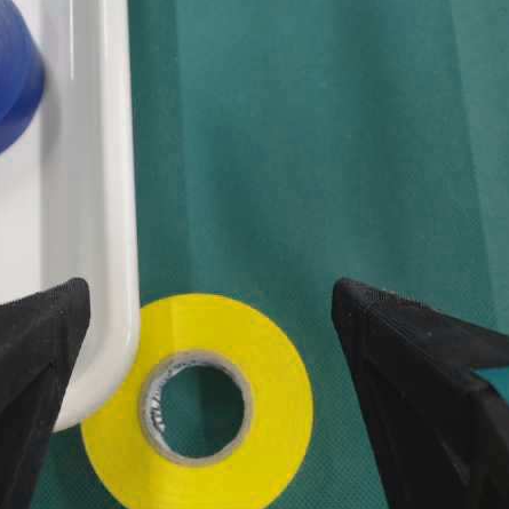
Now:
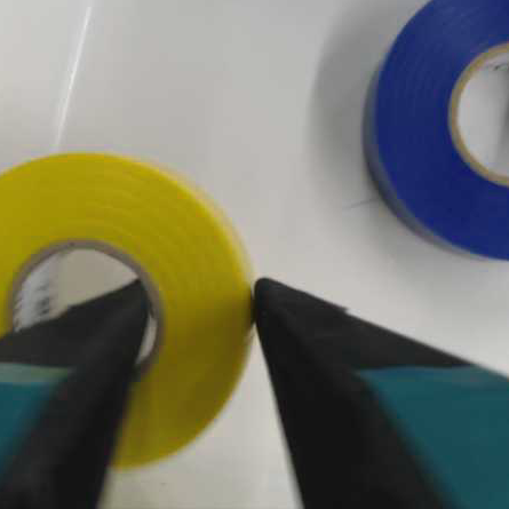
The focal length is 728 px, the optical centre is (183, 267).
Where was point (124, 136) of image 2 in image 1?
out of view
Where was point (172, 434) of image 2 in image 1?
out of view
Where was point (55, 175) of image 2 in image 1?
out of view
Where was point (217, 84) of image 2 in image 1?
out of view
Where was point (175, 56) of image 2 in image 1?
out of view
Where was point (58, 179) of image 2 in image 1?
out of view
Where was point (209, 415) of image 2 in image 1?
out of view
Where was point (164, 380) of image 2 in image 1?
out of view
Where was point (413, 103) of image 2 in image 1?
out of view
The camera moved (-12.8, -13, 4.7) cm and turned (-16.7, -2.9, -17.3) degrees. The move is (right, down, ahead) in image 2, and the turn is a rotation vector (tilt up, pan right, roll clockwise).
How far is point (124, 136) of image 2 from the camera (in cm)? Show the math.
Same point in image 1: out of view, so can't triangulate
Depth by eye ≈ 21.1 cm
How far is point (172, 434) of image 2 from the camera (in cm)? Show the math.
Same point in image 1: out of view, so can't triangulate
Depth by eye ≈ 14.6 cm
